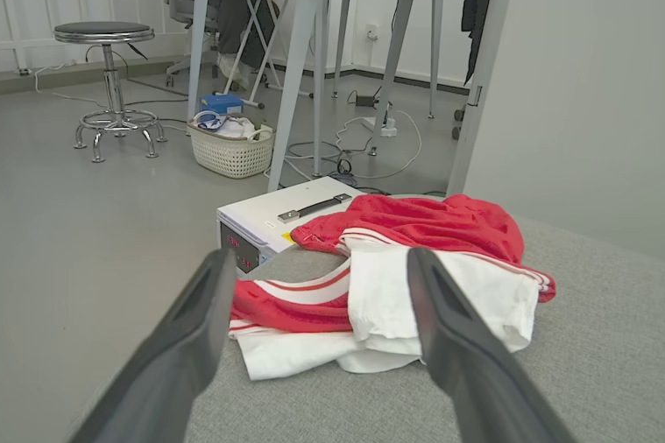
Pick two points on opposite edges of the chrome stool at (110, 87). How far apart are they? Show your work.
Physical span ≈ 39.7 cm
Opposite edges: (102, 22), (116, 135)
Span in the image = √((116 - 102)² + (135 - 22)²) = 114 px
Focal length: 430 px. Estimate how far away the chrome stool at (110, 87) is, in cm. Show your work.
Depth = focal length × physical span / span in the image = 430 × 39.7 / 114 = 149.7 cm
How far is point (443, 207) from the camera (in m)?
0.427
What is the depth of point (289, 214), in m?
0.883
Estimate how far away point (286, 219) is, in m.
0.873
